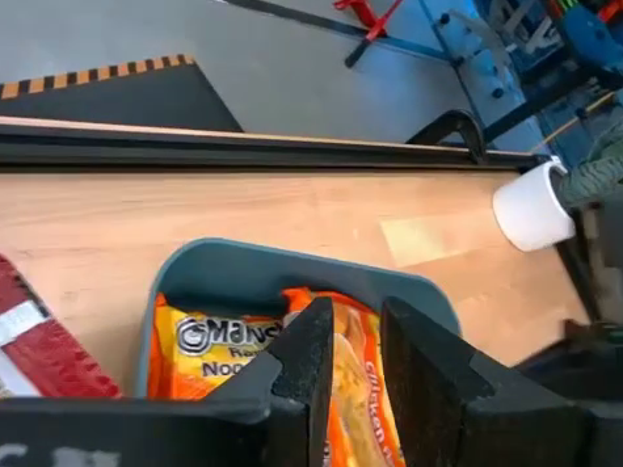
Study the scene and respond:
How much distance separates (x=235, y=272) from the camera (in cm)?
24.1

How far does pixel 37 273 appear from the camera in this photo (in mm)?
231

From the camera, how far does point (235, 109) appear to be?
1525 mm

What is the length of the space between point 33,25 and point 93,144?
50.36 inches

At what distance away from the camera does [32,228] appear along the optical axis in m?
0.238

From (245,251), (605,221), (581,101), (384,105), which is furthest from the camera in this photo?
(581,101)

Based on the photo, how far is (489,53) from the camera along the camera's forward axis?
10.205ft

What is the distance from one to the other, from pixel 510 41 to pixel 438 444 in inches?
131.96

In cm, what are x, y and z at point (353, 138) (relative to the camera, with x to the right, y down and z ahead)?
(18.3, -41.4, 185.5)

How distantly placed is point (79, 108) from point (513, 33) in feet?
8.978

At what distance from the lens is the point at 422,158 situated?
48.1 centimetres

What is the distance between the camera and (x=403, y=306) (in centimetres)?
9.8

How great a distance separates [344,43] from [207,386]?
7.233 feet

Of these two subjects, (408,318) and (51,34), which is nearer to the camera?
(408,318)

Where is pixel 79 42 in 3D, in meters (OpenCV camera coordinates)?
(-0.699, -0.574, 1.278)

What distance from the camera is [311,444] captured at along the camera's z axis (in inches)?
2.42

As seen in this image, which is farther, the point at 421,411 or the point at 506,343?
the point at 506,343

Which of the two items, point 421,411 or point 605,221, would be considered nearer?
point 421,411

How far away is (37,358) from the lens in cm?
11.7

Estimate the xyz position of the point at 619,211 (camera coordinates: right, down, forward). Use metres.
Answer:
(0.120, -0.008, 0.162)

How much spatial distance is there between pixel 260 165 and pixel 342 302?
0.456 ft

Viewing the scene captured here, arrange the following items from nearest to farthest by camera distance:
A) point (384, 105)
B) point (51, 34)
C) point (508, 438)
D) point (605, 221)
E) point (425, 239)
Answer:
point (508, 438) → point (605, 221) → point (425, 239) → point (51, 34) → point (384, 105)

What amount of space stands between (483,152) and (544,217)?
0.107 metres
